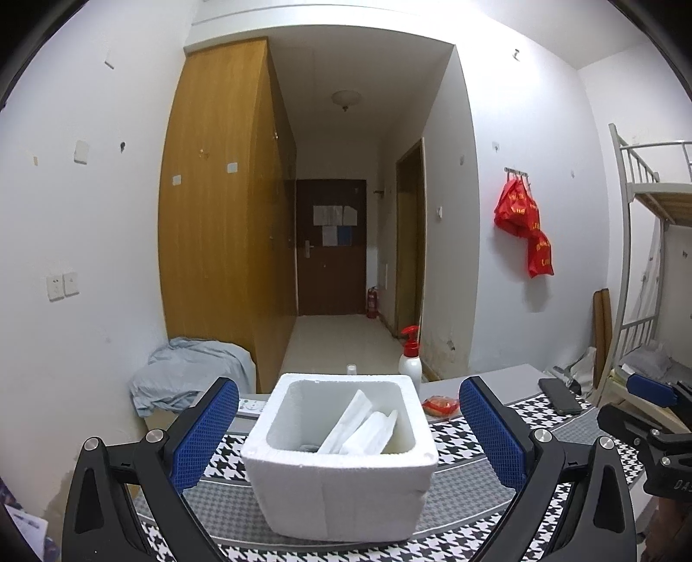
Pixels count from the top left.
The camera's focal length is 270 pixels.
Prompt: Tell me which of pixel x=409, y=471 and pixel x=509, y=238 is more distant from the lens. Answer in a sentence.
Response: In terms of distance to the camera, between pixel x=409, y=471 and pixel x=509, y=238 the larger belongs to pixel x=509, y=238.

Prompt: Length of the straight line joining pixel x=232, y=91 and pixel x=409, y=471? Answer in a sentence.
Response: The distance separating pixel x=232, y=91 and pixel x=409, y=471 is roughly 1.82 m.

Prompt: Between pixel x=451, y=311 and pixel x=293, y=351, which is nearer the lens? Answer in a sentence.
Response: Of pixel x=293, y=351 and pixel x=451, y=311, the shallower in depth is pixel x=451, y=311.

